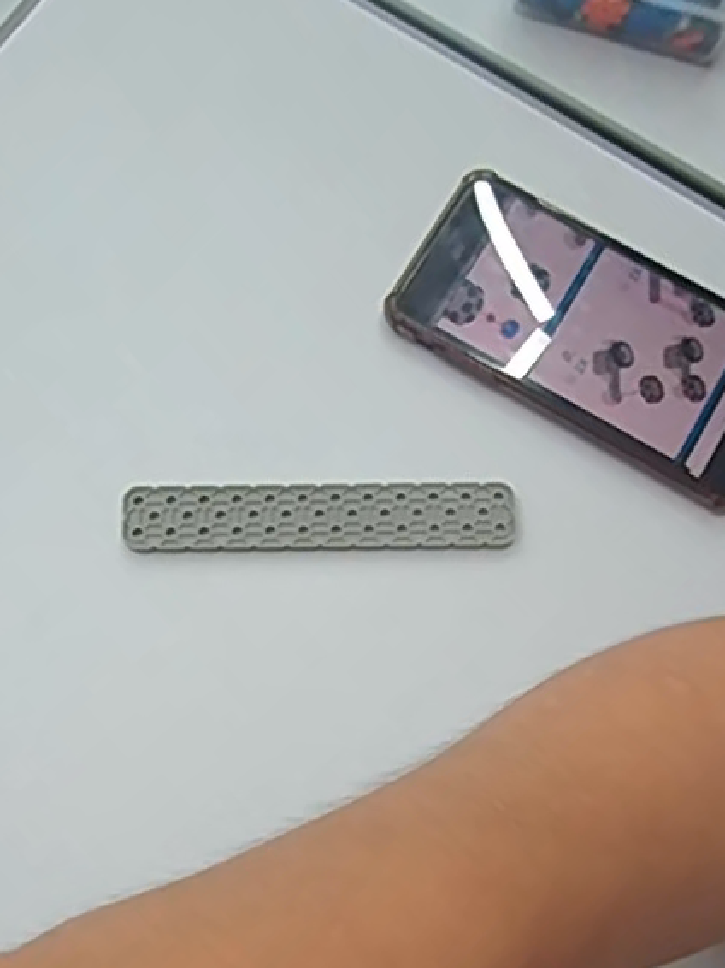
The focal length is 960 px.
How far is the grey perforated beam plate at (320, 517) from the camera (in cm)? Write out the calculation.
Opposite edges: (121, 520), (516, 515)
Real size ≈ 15.2 cm
Size in pixels = √((516 - 121)² + (520 - 515)²) = 395 px
Depth = focal length × real size / size in pixels = 960 × 15.2 / 395 = 36.9 cm
